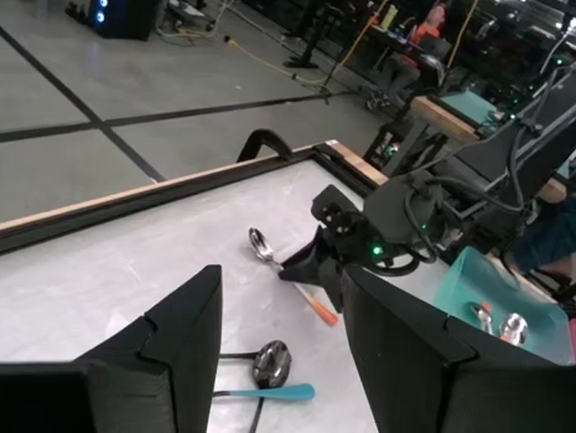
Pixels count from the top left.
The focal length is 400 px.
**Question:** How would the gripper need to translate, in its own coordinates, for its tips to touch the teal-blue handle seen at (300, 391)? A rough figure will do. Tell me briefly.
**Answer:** Travel 5 cm to the right, 26 cm down and 23 cm forward.

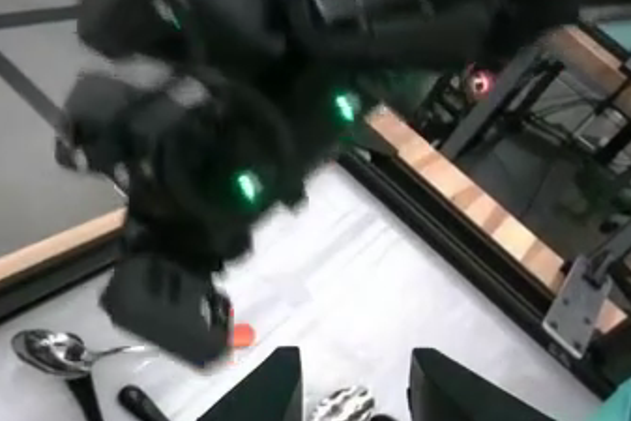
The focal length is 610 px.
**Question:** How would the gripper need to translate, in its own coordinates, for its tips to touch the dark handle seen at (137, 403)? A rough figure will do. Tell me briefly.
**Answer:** Travel 11 cm to the left, 15 cm down and 22 cm forward.

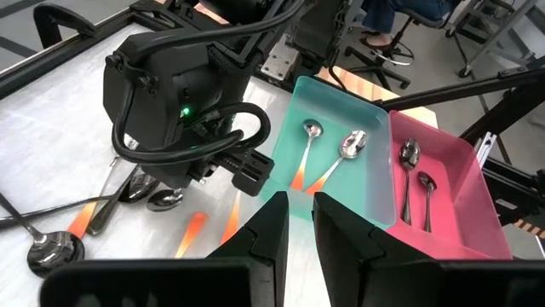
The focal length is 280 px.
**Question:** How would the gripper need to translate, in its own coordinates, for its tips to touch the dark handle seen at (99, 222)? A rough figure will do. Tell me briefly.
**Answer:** Travel 21 cm to the left, 12 cm down and 17 cm forward.

